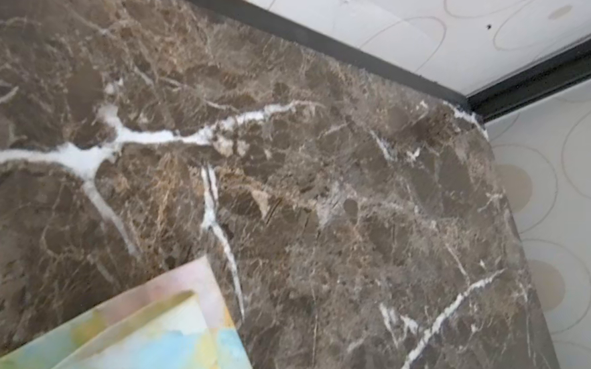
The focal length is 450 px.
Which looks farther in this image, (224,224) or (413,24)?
(413,24)

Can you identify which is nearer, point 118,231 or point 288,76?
point 118,231

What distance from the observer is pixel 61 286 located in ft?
0.470

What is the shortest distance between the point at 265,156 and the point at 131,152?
0.294ft

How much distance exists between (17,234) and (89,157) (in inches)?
1.72

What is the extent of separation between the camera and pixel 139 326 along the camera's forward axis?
0.160 m

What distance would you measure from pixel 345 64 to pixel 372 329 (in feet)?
0.602

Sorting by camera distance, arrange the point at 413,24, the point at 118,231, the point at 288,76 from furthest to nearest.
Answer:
the point at 413,24 → the point at 288,76 → the point at 118,231

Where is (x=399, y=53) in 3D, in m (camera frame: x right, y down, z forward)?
(0.089, -0.112, 0.484)

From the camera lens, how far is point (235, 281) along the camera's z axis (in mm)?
211

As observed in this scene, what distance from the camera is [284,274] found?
240 millimetres

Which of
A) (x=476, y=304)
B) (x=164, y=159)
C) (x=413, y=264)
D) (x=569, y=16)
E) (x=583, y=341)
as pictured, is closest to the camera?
(x=164, y=159)

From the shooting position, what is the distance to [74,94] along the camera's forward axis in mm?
173

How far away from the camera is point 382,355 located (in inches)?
11.25

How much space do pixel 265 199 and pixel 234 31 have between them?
3.81 inches

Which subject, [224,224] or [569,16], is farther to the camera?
[569,16]

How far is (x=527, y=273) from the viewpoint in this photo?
20.82 inches

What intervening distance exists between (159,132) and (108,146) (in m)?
0.030

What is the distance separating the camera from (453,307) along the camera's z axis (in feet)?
1.247

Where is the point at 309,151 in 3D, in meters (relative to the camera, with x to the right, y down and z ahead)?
(0.005, -0.018, 0.295)

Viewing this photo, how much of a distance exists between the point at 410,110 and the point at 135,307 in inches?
12.89

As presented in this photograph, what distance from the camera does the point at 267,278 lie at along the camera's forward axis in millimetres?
229

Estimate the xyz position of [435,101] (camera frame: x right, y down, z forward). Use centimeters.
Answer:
(12.3, -7.0, 48.9)
